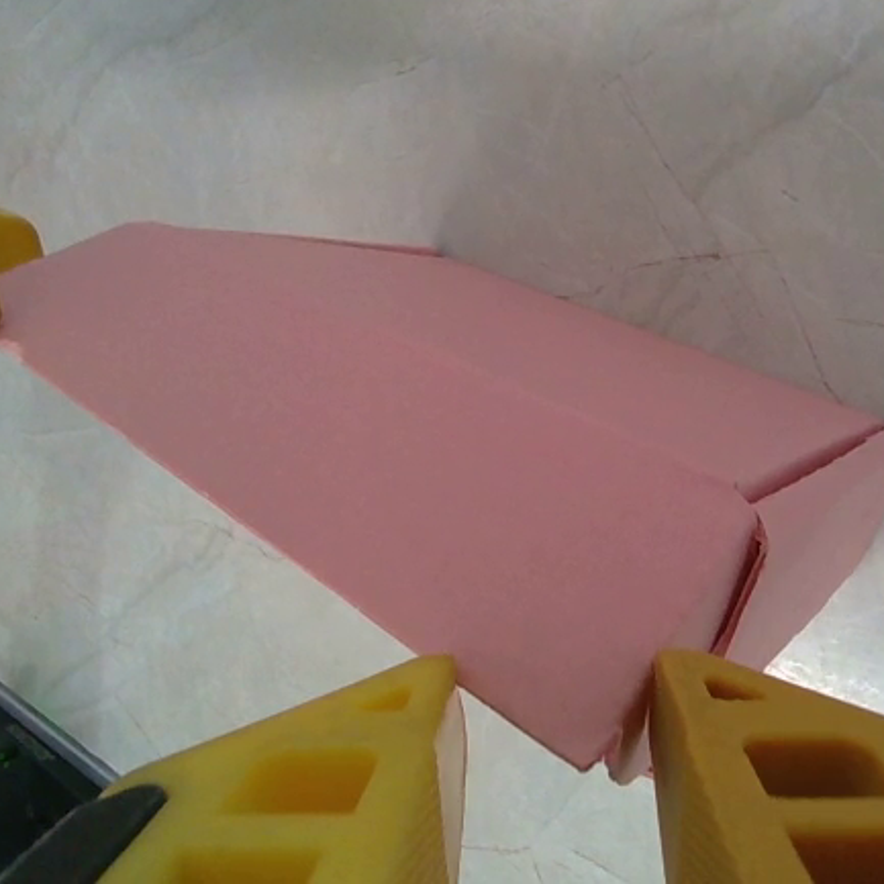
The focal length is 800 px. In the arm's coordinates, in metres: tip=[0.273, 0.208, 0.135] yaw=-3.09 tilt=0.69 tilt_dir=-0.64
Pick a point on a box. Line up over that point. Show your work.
Box: pixel (413, 435)
Spot straight below the gripper: (558, 699)
Error right in the image ~ -0.032 m
Error up in the image ~ 0.029 m
Image right, in the arm's axes = (cos(yaw), sin(yaw)) = (cos(-3.09), sin(-3.09)) = (-0.999, -0.052)
Image up, in the arm's axes = (-sin(yaw), cos(yaw)) = (0.052, -0.999)
Move = error right * image right + error up * image up = -0.032 * (-0.999, -0.052) + 0.029 * (0.052, -0.999) = (0.033, -0.027) m
Goal = tip + move = (0.273, 0.208) + (0.033, -0.027) = (0.306, 0.181) m
Length of the move = sqrt(0.033**2 + (-0.027)**2) = 0.043 m
Lined up before moving (within 0.02 m)? 0.043 >= 0.02, so no
